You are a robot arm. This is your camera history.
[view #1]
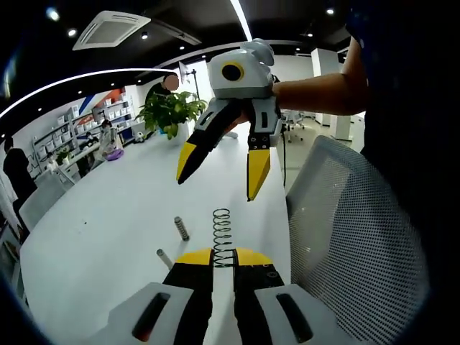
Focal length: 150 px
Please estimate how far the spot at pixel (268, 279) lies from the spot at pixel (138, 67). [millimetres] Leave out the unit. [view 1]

6474

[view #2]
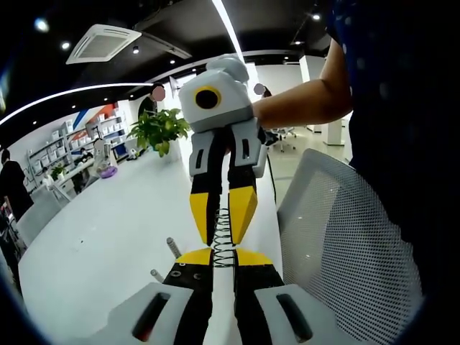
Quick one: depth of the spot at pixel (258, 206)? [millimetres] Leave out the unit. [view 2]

392

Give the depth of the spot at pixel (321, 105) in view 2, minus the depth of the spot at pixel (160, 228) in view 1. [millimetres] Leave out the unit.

-101

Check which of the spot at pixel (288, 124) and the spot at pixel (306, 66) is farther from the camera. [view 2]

spot at pixel (306, 66)

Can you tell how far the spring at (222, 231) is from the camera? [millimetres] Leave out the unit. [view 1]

293

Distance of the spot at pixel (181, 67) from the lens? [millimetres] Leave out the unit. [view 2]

4199

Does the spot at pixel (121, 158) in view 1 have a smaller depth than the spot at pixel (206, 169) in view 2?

Nope.

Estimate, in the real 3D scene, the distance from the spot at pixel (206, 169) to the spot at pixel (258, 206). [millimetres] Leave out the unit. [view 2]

271

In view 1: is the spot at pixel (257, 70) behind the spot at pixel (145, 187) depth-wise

Nope.

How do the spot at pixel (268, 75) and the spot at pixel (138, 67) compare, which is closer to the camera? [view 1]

spot at pixel (268, 75)

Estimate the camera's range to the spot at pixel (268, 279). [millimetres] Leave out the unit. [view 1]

63

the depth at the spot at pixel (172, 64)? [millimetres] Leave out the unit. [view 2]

4052

